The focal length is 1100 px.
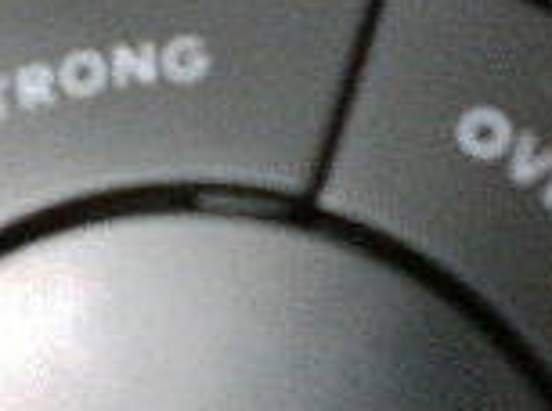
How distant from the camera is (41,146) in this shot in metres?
0.053

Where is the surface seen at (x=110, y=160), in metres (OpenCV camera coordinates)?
(-0.008, -0.002, 0.053)

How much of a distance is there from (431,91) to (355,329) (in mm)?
11

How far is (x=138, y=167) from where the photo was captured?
52 millimetres

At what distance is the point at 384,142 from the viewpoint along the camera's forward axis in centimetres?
5.1

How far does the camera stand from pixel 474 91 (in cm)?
5.1

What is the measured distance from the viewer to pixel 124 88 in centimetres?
5.3

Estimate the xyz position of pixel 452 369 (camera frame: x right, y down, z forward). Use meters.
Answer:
(0.008, 0.007, 0.049)

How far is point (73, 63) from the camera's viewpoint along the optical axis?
0.054 m

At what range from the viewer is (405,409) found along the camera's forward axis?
1.93 inches

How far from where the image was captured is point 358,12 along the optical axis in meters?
0.052

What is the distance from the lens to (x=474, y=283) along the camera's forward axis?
0.163ft

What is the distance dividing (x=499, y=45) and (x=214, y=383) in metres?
0.020

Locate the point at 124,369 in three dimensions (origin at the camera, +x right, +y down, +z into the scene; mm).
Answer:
(-7, 8, 51)

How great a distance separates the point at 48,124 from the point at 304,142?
13mm
